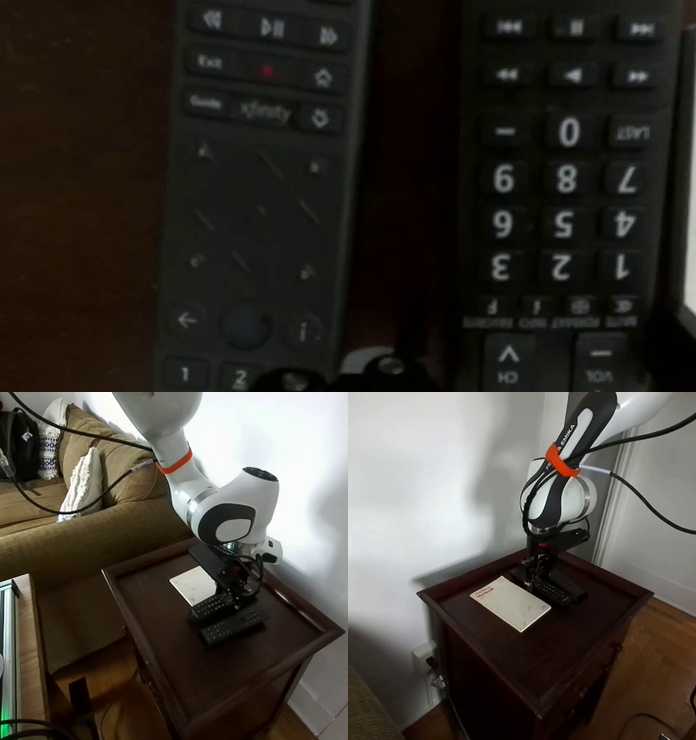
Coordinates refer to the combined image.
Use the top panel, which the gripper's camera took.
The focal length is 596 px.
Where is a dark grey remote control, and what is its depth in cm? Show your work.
Position in the image: (254, 173)
Endpoints: (162, 229), (350, 241)
Span in pixels = √((350 − 162)² + (241 − 229)²) = 188 px
Actual span ≈ 4.3 cm
Depth = focal length × actual span / span in pixels = 596 × 4.3 / 188 = 13.6 cm
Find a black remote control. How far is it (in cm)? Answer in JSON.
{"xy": [570, 158], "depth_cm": 13.6}
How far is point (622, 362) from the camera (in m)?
0.15
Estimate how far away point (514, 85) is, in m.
0.13
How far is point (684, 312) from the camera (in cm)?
15.2
